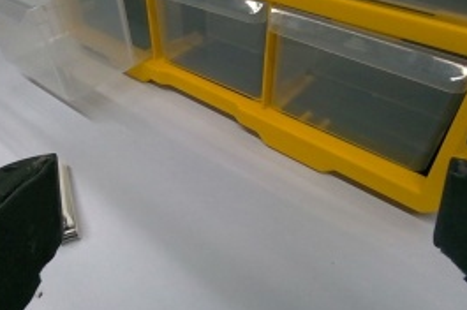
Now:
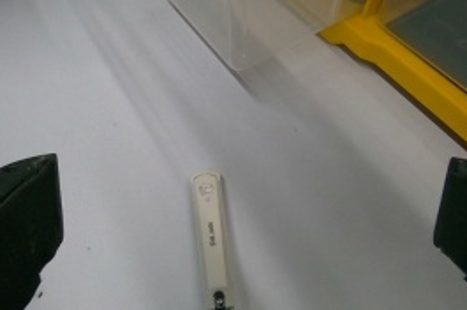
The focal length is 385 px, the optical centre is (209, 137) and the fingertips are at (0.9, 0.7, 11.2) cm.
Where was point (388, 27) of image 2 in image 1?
[172, 61]
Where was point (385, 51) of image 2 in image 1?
[172, 75]
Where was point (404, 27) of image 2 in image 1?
[182, 60]
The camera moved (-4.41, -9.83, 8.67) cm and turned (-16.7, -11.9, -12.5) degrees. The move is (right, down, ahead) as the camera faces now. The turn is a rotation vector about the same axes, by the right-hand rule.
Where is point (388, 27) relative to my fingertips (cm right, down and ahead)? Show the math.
In image 1: (172, 61)
Lens distortion: small
Without the rotation = (172, 61) rotated by (16.7, 11.9, 12.5) degrees = (285, -65)
Disparity in x = 285 - 388 = -103 px
Pixels from centre = 285 - 209 = 76 px
Depth = (focal length * move right - pixels from centre * move ahead) / disparity = (385 * (-4.41) - 76 * 8.67) / (-103) = (-1697.85 - 658.92) / (-103) = -2356.77 / (-103) = 22.9 cm
Right of the camera ~ 10.8 cm
Down from the camera ~ -6.6 cm
Offset = (right, down, depth) - fingertips = (10.8, -6.6, 22.9) - (0.9, 0.7, 11.2) = (9.9, -7.3, 11.7) cm
Would closing now pinch that exact spot? no
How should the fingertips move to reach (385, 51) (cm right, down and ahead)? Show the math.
In image 1: (172, 75)
Lens distortion: small
Without the rotation = (172, 75) rotated by (16.7, 11.9, 12.5) degrees = (282, -48)
Disparity in x = 282 - 385 = -103 px
Pixels from centre = 282 - 209 = 73 px
Depth = (focal length * move right - pixels from centre * move ahead) / disparity = (385 * (-4.41) - 73 * 8.67) / (-103) = (-1697.85 - 632.91) / (-103) = -2330.76 / (-103) = 22.6 cm
Right of the camera = (x - centre x) * depth / focal length = (385 - 209) * 22.6 / 385 = 10.3 cm
Down from the camera = (y - centre y) * depth / focal length = (51 - 137) * 22.6 / 385 = -5.0 cm
Offset = (right, down, depth) - fingertips = (10.3, -5.0, 22.6) - (0.9, 0.7, 11.2) = (9.4, -5.7, 11.4) cm
Would closing now pinch that exact spot? no
